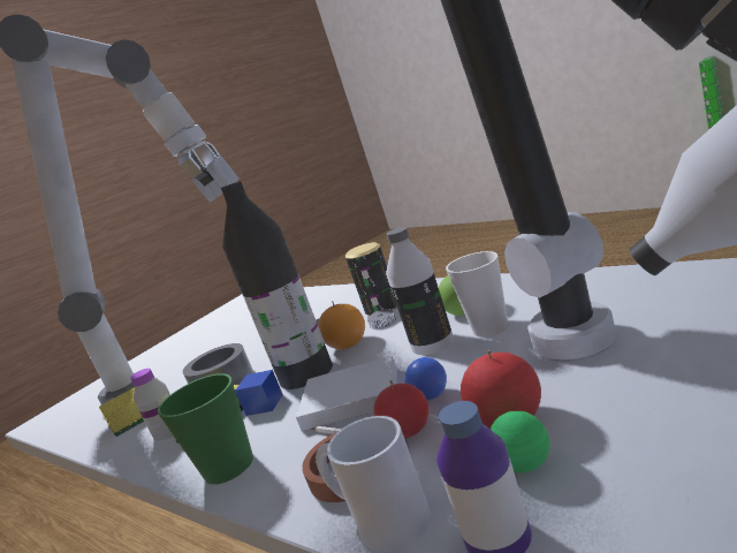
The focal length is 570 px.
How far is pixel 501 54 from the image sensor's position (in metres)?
0.611

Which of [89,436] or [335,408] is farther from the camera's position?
[89,436]

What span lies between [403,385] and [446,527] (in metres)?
0.173

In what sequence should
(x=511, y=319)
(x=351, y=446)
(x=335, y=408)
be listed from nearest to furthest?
(x=351, y=446) < (x=335, y=408) < (x=511, y=319)

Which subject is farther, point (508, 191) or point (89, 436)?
point (89, 436)

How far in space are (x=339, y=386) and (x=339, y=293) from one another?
1.586ft

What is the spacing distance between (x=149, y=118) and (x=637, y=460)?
877 mm

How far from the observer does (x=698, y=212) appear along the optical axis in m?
0.405

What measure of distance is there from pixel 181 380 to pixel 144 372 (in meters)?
0.222

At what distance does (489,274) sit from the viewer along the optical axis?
769 millimetres

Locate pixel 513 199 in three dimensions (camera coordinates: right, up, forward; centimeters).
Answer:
(16.8, 8.9, 65.7)

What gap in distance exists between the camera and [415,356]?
2.689 ft

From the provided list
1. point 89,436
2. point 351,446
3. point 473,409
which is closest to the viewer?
point 473,409

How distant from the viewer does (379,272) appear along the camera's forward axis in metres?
0.996

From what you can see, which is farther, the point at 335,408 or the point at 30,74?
the point at 30,74

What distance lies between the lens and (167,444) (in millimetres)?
813

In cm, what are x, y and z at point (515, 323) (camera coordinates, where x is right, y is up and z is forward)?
(21.2, -6.7, 81.6)

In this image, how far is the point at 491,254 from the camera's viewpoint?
80.7 cm

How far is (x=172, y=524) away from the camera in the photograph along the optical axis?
2.063m

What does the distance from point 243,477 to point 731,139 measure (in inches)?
23.08

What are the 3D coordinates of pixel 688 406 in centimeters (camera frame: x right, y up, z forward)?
(30.2, -12.2, 53.4)

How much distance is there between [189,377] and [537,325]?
54.6 centimetres

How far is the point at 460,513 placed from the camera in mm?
434
